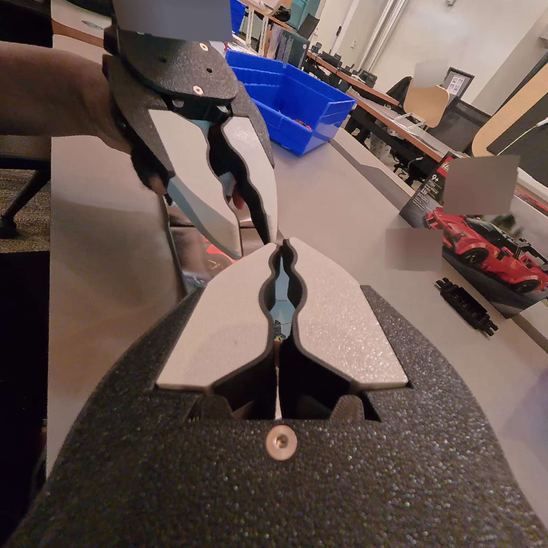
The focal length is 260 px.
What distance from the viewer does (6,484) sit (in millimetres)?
165

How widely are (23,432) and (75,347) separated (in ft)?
0.24

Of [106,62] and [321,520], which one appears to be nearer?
[321,520]

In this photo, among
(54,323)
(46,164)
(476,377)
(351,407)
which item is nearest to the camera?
(351,407)

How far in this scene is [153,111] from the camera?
0.464 feet

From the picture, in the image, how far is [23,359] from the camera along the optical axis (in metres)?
0.20

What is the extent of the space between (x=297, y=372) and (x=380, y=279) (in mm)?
292

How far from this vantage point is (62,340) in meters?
0.17

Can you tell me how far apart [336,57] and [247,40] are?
1.92 metres

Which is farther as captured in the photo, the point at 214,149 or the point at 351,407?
the point at 214,149

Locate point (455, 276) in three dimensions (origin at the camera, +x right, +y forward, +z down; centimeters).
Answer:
(31.4, 43.1, 0.2)

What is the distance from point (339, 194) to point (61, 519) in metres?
0.50

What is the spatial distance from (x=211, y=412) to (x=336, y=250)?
12.11 inches

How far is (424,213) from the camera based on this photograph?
481 mm

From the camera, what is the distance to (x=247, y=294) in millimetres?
92

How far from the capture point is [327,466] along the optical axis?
4.8cm

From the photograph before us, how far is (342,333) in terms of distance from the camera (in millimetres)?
77

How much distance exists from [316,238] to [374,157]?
0.58 meters

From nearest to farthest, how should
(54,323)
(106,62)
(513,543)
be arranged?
1. (513,543)
2. (106,62)
3. (54,323)

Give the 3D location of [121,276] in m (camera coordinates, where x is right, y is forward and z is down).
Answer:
(-0.116, 0.207, 0.000)

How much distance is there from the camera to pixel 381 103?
2426 mm

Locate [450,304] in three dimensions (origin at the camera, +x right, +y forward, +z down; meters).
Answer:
(0.255, 0.360, 0.041)

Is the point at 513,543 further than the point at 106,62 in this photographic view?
No
